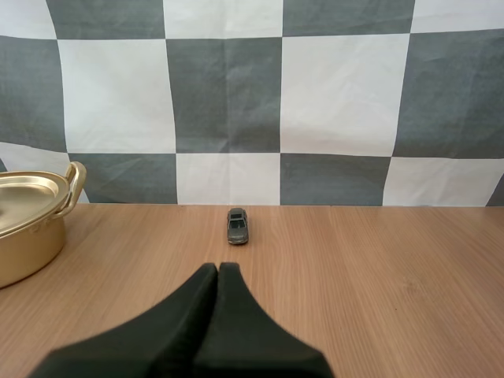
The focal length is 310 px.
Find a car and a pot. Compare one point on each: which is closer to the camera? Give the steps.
Car: at (237, 227), depth ~ 38.0 cm
Pot: at (31, 224), depth ~ 30.7 cm
Compare the depths: 30.7 < 38.0
Closer to the camera: pot
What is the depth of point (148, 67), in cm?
41.7
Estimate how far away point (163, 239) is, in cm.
38.8
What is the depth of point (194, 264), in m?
0.345
